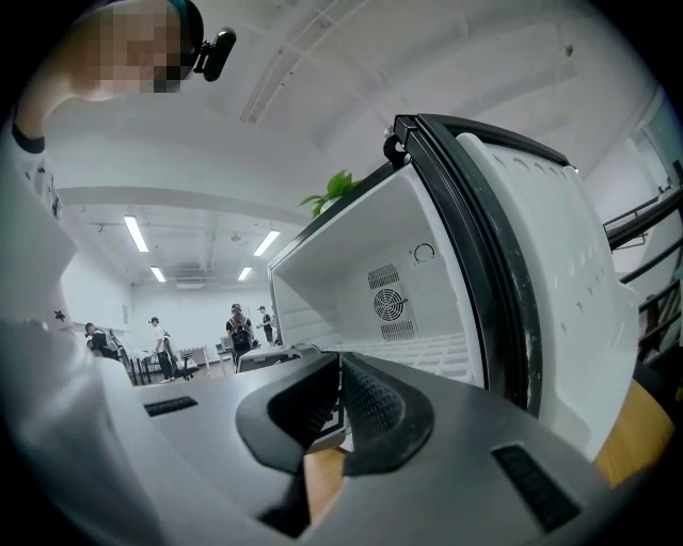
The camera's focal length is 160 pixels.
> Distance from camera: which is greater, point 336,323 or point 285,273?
point 336,323
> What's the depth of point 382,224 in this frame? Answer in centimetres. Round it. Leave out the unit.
26
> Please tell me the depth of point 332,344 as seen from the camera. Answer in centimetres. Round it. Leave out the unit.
44
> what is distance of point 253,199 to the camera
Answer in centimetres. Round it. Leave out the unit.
126
